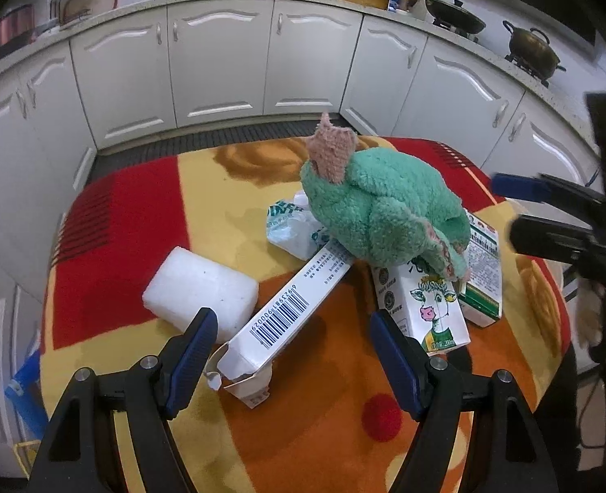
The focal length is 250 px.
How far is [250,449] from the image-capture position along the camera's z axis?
104 millimetres

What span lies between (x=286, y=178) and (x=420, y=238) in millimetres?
157

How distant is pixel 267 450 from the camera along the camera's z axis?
0.345 ft

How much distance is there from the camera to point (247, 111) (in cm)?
115.7

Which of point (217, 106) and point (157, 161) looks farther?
point (217, 106)

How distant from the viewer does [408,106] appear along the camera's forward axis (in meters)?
0.882

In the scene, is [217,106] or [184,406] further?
[217,106]

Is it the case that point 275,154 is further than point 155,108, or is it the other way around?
point 155,108

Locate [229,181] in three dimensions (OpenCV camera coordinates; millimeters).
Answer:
(-67, -59, 217)

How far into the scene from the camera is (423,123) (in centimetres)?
84.6

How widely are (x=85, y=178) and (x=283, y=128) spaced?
104.2cm

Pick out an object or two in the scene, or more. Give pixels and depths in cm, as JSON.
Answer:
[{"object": "patterned tablecloth", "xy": [317, 434], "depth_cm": 11.5}, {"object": "green plush toy", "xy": [382, 209], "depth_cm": 10.1}, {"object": "white foam block", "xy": [201, 291], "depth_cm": 12.2}, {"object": "crumpled wrapper", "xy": [291, 225], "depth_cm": 17.0}, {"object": "cow-print carton", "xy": [431, 311], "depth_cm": 13.0}, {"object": "long white carton", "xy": [285, 315], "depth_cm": 10.9}]

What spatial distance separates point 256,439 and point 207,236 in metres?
0.144

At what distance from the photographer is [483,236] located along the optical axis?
0.191 meters

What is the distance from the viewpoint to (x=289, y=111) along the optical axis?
4.108 feet

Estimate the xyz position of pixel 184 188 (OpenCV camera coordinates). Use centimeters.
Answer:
(-10.7, -5.3, 20.5)

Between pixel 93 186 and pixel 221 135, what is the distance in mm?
1096

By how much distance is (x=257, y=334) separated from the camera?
10.2 cm
